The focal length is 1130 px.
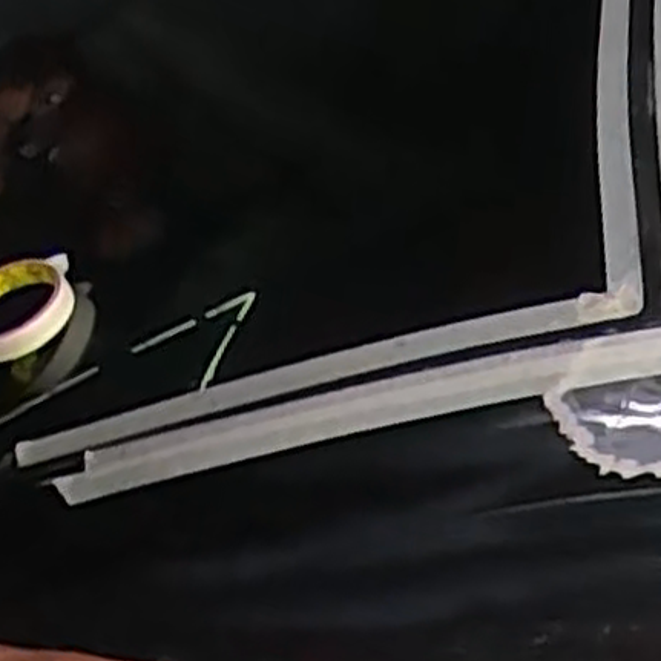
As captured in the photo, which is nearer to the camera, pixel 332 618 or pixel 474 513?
pixel 474 513

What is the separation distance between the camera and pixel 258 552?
0.68 m

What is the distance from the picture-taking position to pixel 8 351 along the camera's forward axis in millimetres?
775

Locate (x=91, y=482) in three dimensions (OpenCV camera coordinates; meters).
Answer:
(-0.143, 0.091, 0.676)

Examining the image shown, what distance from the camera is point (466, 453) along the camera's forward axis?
600mm

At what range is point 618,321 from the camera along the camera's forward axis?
568mm

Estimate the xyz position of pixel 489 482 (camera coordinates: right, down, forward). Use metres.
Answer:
(0.085, 0.081, 0.595)

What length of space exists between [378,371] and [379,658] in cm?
18.0

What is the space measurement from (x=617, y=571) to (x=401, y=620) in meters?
0.14

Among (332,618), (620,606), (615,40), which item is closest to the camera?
(620,606)

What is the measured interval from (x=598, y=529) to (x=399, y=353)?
0.483ft

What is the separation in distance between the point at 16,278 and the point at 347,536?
34.2 cm

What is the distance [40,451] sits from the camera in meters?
0.73

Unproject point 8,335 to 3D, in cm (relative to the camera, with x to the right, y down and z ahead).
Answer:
(-22.1, 0.4, 78.2)

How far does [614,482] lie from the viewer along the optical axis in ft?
1.83

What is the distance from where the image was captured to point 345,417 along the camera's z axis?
60.5cm

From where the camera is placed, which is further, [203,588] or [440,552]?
[203,588]

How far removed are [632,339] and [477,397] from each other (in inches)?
3.31

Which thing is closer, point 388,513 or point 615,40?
point 388,513

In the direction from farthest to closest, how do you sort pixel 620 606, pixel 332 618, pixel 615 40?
pixel 615 40
pixel 332 618
pixel 620 606

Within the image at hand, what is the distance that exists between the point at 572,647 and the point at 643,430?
144 mm

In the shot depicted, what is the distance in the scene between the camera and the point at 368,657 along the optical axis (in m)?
0.67

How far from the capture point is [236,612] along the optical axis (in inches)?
27.45
